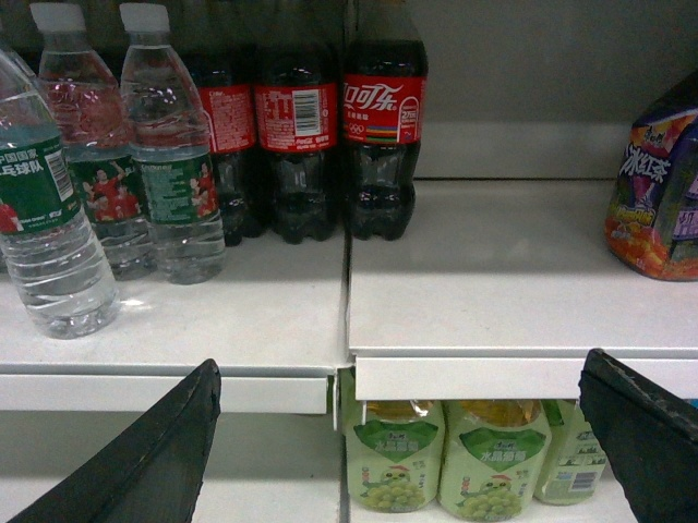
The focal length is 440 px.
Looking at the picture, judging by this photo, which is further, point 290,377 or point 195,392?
point 290,377

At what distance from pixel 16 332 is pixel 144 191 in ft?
0.485

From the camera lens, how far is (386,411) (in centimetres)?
39.4

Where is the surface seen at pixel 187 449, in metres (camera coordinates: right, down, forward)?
(-0.032, 0.034, 0.082)

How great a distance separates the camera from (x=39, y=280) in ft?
0.992

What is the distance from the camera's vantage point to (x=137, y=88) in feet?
1.064

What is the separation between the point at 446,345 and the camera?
0.312 metres

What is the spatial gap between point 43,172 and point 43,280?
0.256ft

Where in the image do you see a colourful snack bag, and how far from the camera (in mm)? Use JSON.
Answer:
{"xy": [654, 196], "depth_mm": 368}

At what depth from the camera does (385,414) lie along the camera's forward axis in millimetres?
395

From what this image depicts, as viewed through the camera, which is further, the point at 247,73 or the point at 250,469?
the point at 250,469

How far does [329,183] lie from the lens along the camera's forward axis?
44.5 cm

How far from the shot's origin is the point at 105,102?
1.103 ft

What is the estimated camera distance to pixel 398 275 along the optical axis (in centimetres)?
40.2

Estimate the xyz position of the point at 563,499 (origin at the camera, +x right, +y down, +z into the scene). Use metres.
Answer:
(0.219, 0.242, 0.454)

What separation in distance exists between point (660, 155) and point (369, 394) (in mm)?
312

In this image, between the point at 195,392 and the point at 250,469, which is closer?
the point at 195,392

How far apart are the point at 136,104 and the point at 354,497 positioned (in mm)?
428
